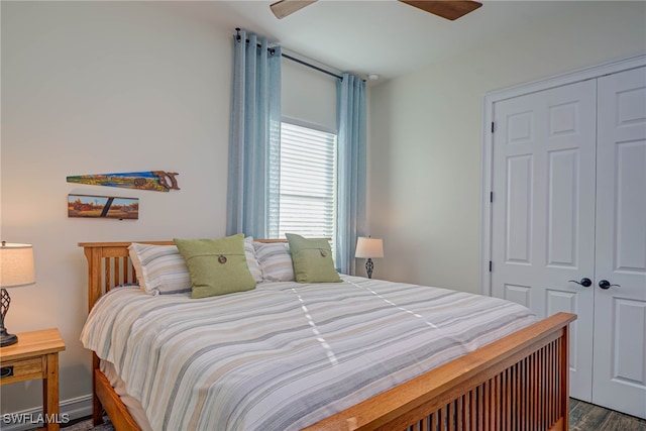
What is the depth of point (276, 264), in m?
2.861
